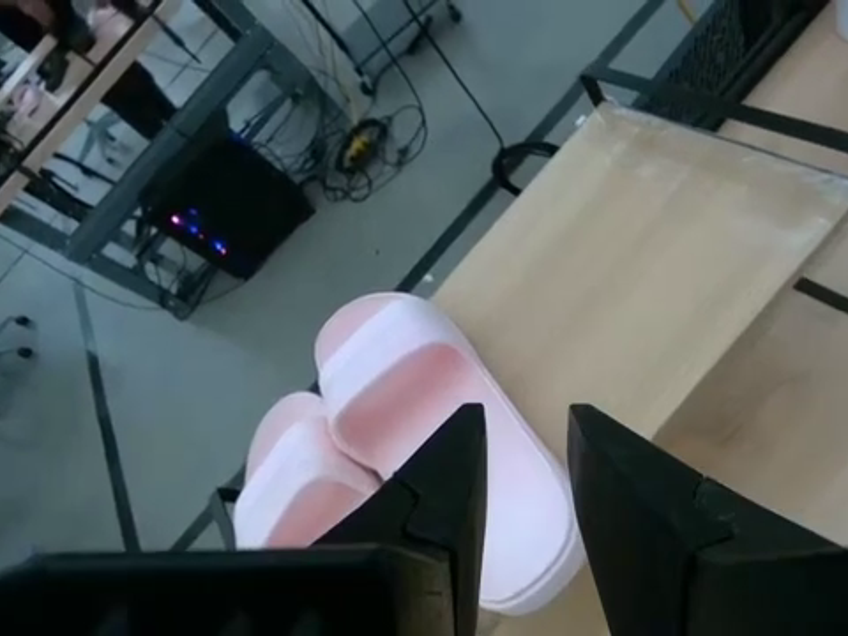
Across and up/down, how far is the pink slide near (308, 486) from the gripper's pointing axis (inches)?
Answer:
The in-plane displacement from the gripper axis to the pink slide near (308, 486) amounts to 4.1 in to the left and 5.6 in down.
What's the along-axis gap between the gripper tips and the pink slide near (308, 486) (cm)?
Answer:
Depth-wise, along the approach, the pink slide near (308, 486) lies in front of the fingers by 17.7 cm.
